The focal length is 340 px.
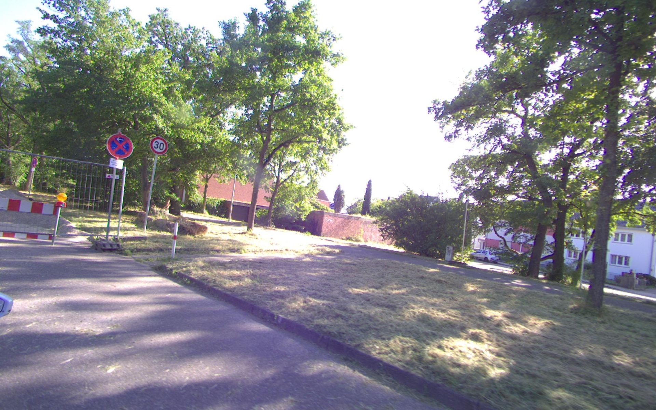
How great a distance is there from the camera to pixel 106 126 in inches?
722

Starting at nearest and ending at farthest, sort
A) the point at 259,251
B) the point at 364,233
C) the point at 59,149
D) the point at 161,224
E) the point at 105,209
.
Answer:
the point at 259,251 → the point at 161,224 → the point at 59,149 → the point at 105,209 → the point at 364,233

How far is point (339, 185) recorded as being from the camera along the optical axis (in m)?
39.9

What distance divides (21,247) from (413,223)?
1610cm

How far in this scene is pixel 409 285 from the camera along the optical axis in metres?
8.29

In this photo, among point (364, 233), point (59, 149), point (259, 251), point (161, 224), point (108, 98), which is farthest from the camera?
point (364, 233)

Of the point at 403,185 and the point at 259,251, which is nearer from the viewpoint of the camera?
the point at 259,251

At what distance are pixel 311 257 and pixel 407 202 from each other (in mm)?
9601

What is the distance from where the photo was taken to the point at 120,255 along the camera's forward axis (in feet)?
27.4

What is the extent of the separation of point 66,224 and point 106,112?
5.22 m

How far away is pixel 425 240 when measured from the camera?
20.9 metres

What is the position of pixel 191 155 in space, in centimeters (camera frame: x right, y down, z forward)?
(-736, -303, 1804)

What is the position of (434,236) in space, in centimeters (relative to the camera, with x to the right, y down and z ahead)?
(592, 119, 1897)

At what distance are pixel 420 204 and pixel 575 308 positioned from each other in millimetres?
12442

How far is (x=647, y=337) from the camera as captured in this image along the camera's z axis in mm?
6052

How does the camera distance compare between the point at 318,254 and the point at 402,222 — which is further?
the point at 402,222

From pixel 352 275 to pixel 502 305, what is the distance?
3.44 m

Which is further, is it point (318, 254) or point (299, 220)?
point (299, 220)

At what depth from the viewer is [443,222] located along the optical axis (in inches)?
812

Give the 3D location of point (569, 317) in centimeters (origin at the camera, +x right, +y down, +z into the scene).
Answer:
(486, 201, 684)

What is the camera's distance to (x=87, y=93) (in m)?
14.5

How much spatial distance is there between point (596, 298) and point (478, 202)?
68.0 feet

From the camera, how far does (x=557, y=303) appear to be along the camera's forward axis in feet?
28.7
